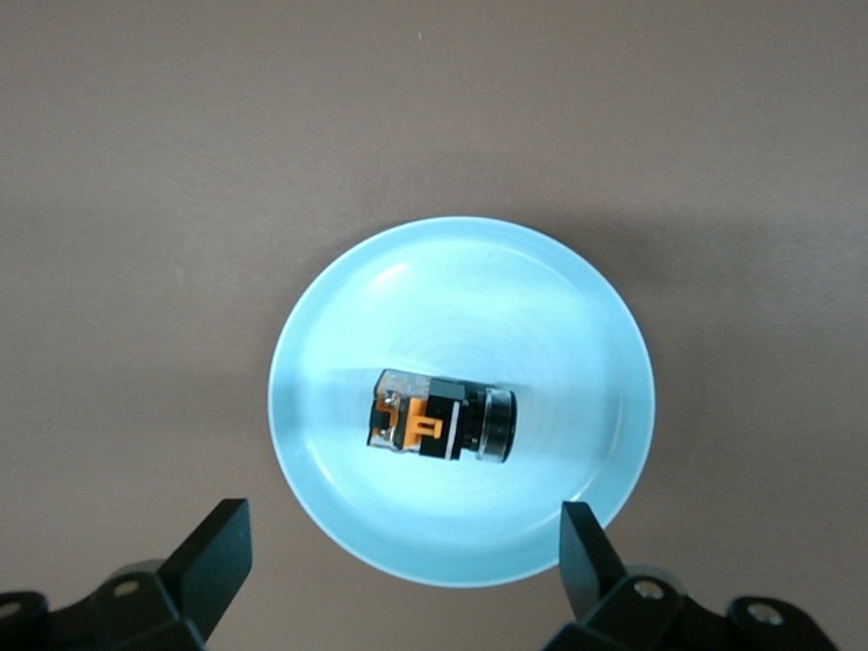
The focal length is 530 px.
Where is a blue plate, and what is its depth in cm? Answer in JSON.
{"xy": [478, 299], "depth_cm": 25.3}
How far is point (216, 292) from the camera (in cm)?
26.7
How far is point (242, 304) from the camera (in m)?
0.268
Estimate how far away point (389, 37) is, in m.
0.243
